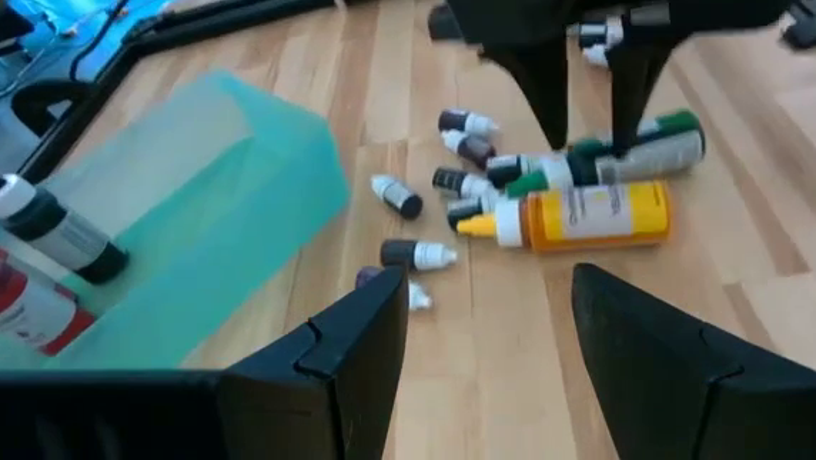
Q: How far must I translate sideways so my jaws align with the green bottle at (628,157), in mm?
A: 94 to the right
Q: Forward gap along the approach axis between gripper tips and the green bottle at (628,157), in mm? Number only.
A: 170
